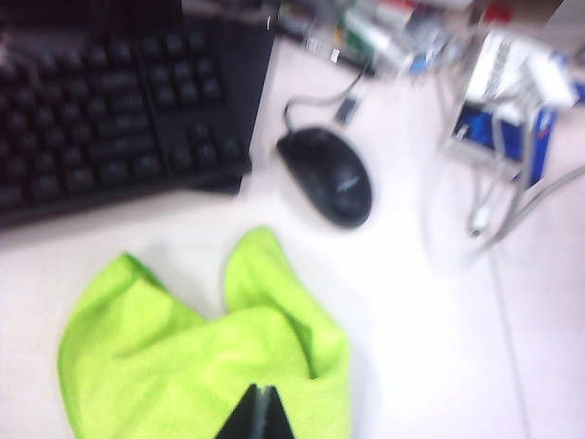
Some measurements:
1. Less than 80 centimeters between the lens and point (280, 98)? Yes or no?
Yes
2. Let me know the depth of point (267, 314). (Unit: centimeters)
Roughly 30.2 centimeters.
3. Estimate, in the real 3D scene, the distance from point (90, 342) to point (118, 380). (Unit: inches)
Around 1.4 inches, point to point.
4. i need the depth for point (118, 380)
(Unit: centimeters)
Close to 28.2 centimeters.
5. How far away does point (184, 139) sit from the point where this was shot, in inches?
Around 13.6 inches.
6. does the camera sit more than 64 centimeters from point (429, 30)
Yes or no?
No
